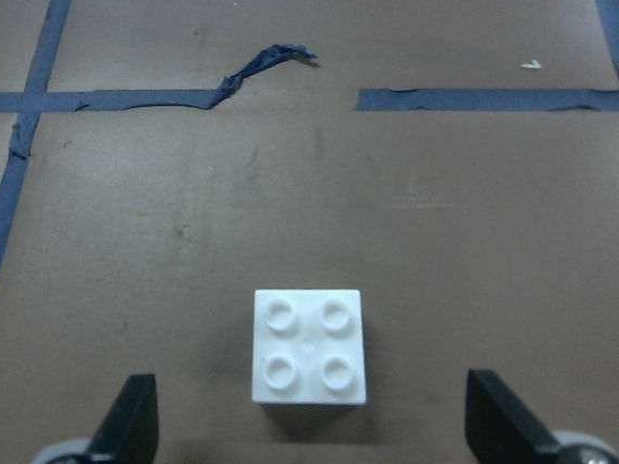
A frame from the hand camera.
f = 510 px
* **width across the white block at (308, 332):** 31mm
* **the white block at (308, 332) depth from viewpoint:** 149mm
